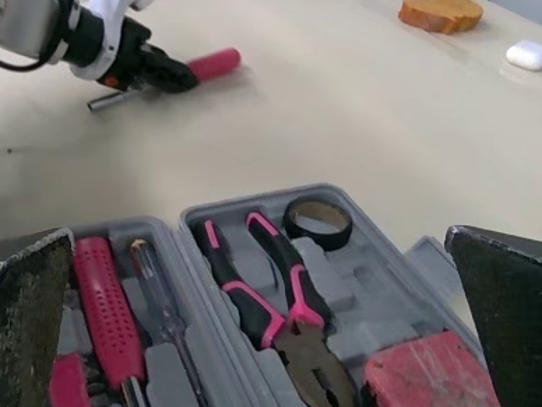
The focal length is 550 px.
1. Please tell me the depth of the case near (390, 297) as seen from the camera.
11.8 in
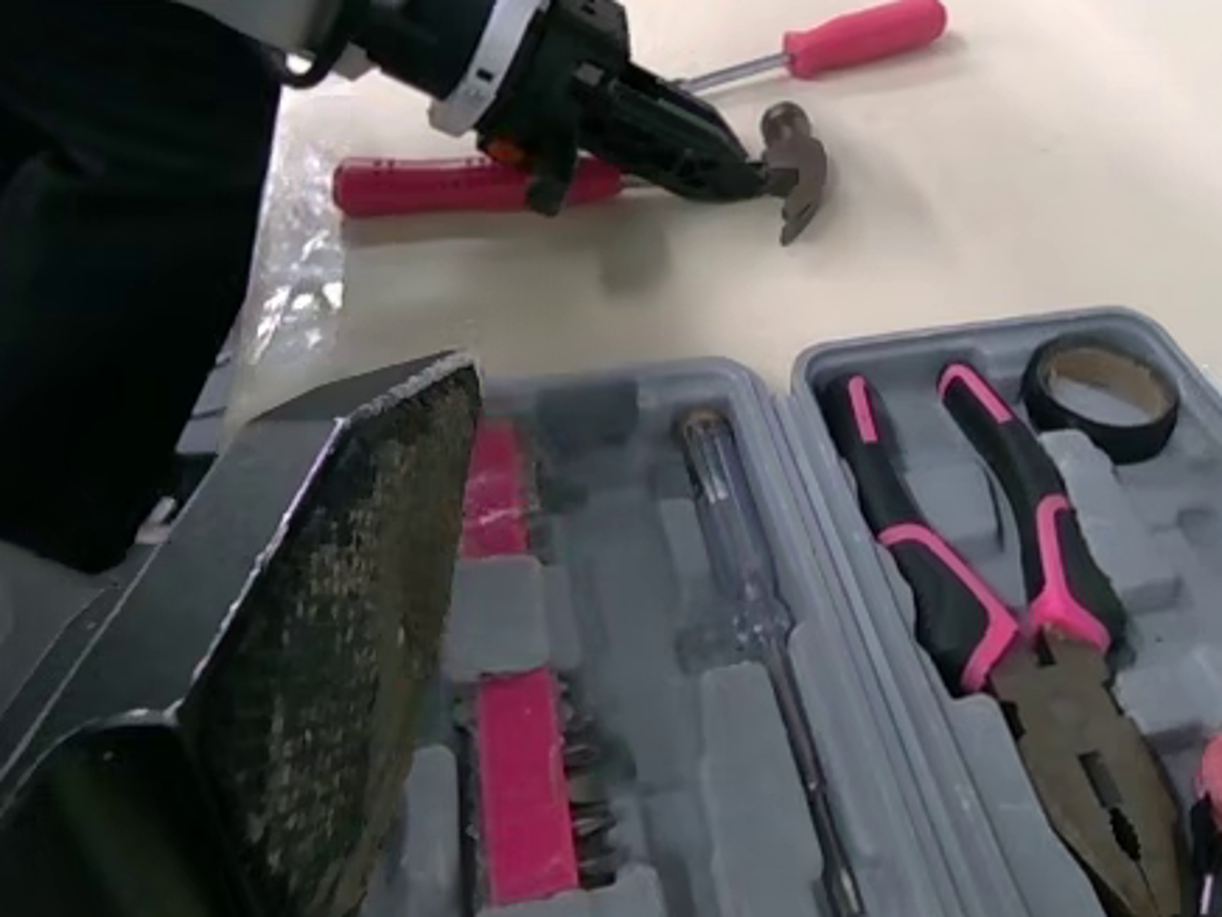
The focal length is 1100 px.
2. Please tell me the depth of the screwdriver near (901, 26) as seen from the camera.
19.4 in
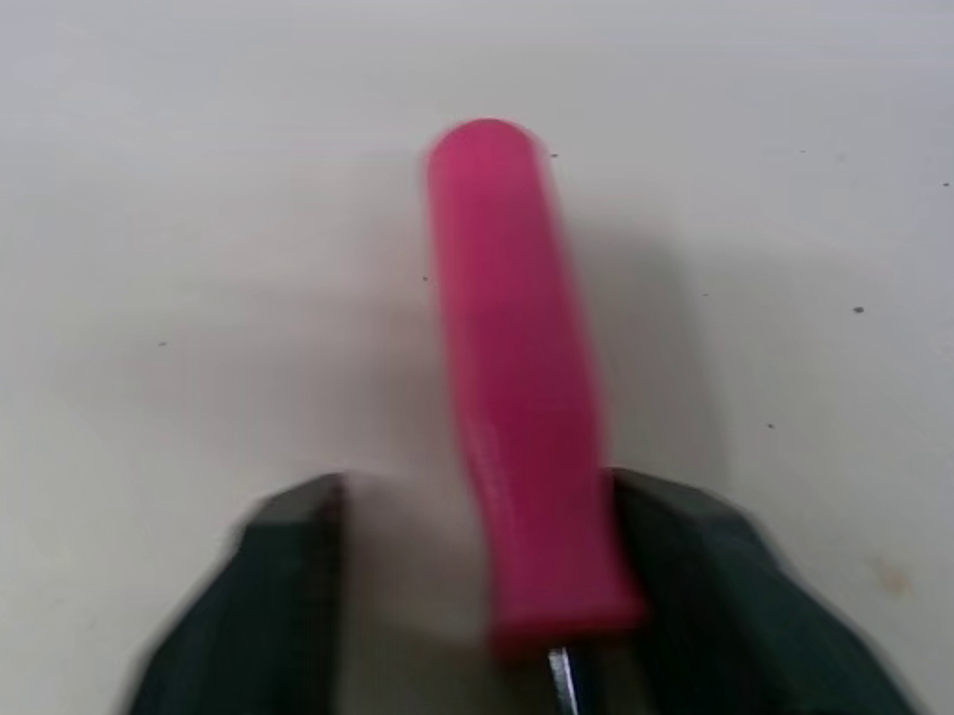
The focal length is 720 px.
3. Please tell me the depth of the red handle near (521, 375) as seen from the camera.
3.7 in
